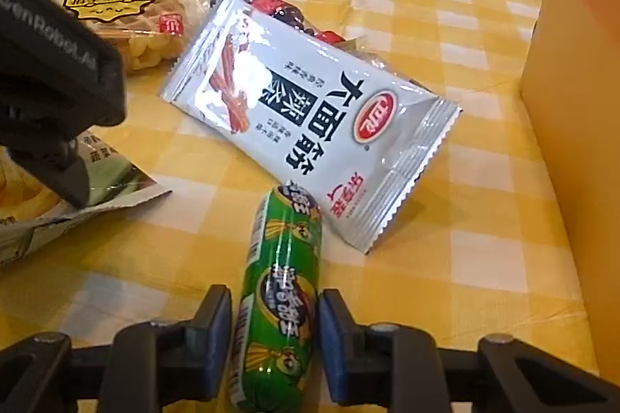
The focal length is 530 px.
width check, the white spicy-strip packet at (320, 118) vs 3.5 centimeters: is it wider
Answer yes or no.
Yes.
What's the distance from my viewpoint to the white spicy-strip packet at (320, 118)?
20.6 centimeters.
